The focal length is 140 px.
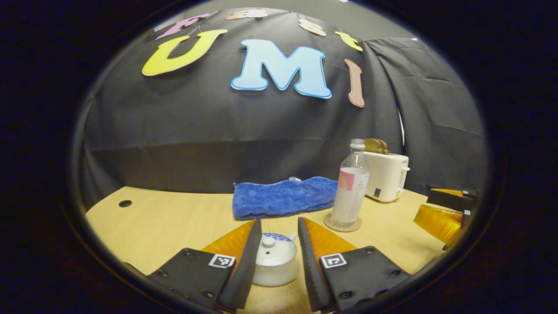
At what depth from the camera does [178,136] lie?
344 mm

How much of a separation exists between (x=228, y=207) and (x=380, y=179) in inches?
18.70

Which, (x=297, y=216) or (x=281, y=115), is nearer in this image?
(x=297, y=216)

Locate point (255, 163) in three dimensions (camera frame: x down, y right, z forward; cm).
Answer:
(0.9, -7.6, 44.5)

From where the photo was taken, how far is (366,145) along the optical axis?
438 mm

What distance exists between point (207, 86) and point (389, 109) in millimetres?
968

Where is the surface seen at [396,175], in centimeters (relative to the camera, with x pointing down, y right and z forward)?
(5.2, 36.9, 32.0)

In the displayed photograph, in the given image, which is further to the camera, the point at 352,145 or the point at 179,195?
the point at 179,195

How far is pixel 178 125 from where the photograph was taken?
1.111ft

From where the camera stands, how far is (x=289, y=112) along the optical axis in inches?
17.62

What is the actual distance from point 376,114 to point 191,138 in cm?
85.9

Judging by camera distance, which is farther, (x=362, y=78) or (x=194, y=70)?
(x=362, y=78)

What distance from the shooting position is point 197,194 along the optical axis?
0.408 meters

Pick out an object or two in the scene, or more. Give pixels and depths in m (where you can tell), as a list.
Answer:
- clear water bottle [350, 191]
- round coaster [345, 230]: 0.248 m
- small white teapot [274, 261]: 0.106 m
- folded blue towel [283, 197]: 0.380 m

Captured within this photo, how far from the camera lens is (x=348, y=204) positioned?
0.246 metres

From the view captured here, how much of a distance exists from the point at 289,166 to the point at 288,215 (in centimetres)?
21.1

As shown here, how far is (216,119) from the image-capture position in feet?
1.243

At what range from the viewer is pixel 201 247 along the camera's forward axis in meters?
0.180
